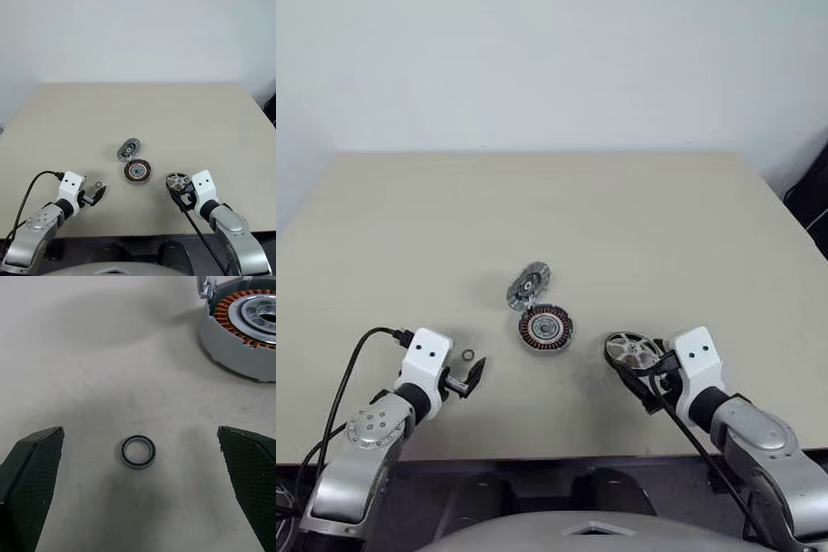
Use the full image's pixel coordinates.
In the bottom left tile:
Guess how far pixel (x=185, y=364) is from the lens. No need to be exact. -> Approx. 162 mm.
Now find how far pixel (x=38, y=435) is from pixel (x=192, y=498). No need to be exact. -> Approx. 77 mm.
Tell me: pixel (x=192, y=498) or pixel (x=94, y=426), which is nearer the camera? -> Pixel (x=192, y=498).
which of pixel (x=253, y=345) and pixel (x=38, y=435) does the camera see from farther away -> Pixel (x=253, y=345).
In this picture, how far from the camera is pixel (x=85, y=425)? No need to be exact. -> Approx. 135 mm.
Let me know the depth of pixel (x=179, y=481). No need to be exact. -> Approx. 116 mm.
